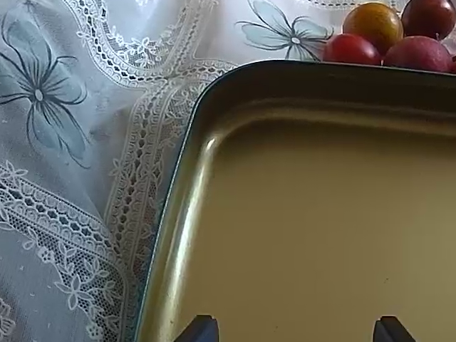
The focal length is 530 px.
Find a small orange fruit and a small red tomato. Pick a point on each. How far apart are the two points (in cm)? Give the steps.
Small orange fruit: at (372, 20), depth ≈ 31.8 cm
Small red tomato: at (344, 49), depth ≈ 30.3 cm
Difference across the image ≈ 3.1 cm
Depth difference = 31.8 - 30.3 = 1.5 cm
Straight-line distance = √(difference across the image² + depth difference²) = √(3.1² + 1.5²) = 3.4 cm
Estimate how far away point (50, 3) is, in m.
0.234
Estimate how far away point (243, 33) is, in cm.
30.2
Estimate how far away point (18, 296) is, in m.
0.164
